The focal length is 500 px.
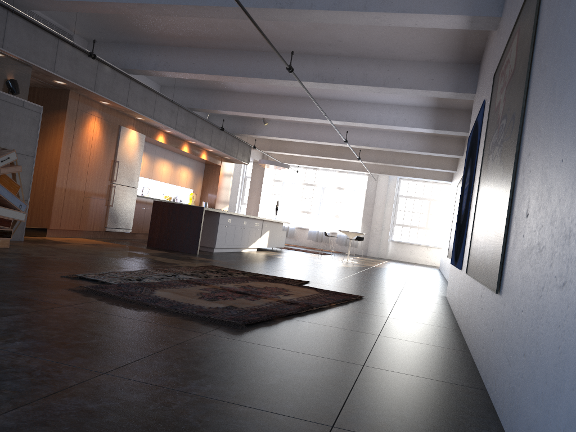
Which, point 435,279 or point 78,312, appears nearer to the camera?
point 78,312

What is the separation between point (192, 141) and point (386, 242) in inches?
470

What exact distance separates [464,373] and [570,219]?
1890mm

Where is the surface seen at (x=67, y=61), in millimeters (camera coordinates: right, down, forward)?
(-4009, -2737, 8247)

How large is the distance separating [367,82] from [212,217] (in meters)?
4.61

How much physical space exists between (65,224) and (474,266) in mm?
7836

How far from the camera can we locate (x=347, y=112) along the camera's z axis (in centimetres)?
1180

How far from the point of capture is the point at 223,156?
15548mm

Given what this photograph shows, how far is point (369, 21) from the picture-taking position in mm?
6174

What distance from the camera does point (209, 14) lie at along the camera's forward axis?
6666 mm

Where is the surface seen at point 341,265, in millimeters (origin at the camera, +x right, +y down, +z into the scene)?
(851, 1017, 13027)

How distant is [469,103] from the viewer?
10634 mm

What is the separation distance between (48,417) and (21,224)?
23.0 ft

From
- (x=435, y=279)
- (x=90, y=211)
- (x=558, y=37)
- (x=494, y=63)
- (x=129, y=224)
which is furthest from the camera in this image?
(x=435, y=279)

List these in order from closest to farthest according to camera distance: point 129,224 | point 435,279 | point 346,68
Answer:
point 346,68
point 129,224
point 435,279

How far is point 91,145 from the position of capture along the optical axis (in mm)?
9839

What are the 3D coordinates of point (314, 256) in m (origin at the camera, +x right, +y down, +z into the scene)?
(0.16, 0.93, 15.57)

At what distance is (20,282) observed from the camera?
4.32 meters

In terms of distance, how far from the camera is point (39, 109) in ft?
25.7

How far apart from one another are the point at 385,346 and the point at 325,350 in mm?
619

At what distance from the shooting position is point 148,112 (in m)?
10.7

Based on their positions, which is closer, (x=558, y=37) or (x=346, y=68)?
(x=558, y=37)

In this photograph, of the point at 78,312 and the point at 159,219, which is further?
the point at 159,219
